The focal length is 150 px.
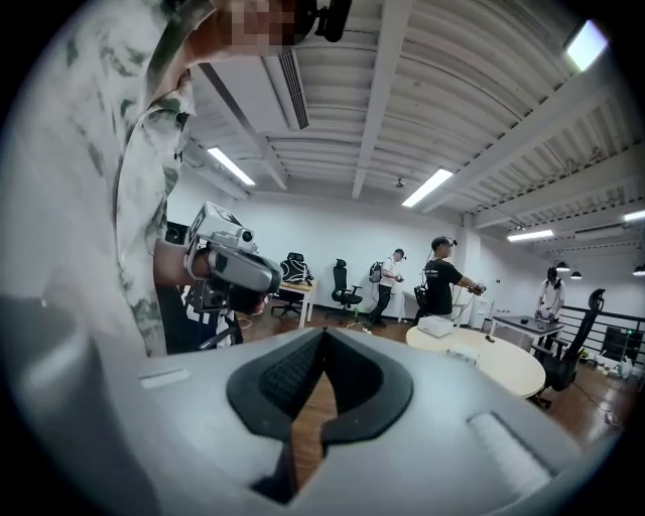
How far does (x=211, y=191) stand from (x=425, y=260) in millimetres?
5592

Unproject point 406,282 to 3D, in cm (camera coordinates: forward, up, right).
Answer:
(326.3, -67.5, 190.7)

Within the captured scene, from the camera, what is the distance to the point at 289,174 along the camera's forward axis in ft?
10.910

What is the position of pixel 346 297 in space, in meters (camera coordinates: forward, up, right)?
(2.905, -0.867, 0.419)

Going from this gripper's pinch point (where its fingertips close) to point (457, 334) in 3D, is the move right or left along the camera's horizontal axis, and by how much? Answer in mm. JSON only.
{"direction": "right", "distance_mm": 1088}

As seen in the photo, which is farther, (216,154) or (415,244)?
(415,244)

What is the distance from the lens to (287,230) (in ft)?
11.643

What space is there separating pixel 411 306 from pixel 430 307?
217.0 cm

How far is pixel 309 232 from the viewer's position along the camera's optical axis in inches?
138.10

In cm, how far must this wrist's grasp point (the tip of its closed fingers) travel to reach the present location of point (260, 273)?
6.7

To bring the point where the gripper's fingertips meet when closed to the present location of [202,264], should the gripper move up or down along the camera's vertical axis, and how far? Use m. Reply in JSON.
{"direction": "up", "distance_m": 0.041}

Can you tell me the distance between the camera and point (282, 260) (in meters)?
3.524

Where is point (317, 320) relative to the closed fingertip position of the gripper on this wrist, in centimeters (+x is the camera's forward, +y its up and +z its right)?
(261.3, -121.5, -12.4)

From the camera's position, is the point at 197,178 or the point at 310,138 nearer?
the point at 310,138

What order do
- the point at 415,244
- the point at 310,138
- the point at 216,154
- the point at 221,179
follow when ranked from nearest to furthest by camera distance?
the point at 216,154
the point at 310,138
the point at 221,179
the point at 415,244

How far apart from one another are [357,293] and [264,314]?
2.020 metres

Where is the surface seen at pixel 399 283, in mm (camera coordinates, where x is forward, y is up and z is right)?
(3281, -694, 1732)

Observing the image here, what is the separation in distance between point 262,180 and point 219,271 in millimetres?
4098

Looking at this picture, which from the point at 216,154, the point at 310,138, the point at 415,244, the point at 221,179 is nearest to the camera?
the point at 216,154

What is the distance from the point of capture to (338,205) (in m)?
3.483

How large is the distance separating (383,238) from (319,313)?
220.6cm

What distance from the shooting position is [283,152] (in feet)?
8.161

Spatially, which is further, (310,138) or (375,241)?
(375,241)

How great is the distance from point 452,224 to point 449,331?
3.519 m

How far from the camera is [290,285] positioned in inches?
80.12

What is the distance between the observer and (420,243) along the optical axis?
3.279m

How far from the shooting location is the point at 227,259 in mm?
131
